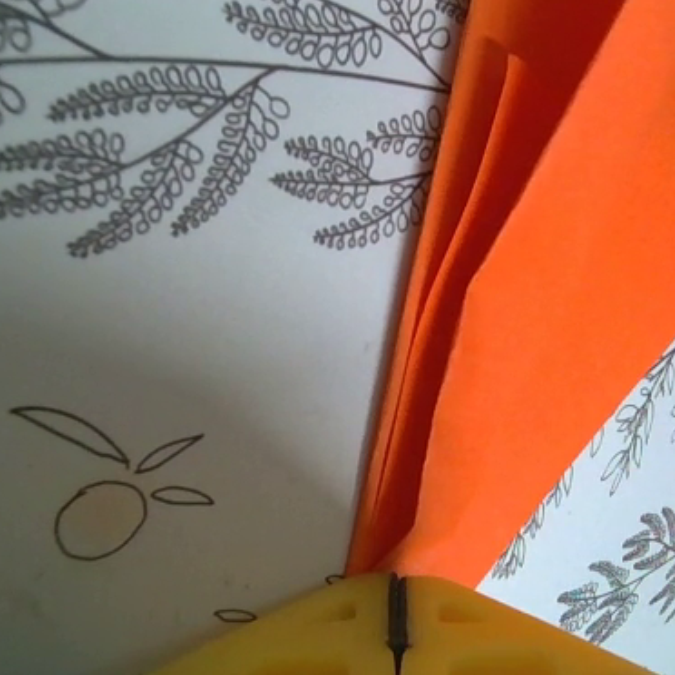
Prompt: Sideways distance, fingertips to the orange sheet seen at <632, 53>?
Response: 1.4 in right

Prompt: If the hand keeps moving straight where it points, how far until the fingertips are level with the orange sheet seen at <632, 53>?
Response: 1.9 in

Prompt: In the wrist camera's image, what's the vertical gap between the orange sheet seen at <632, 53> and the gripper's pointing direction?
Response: 2.6 in up

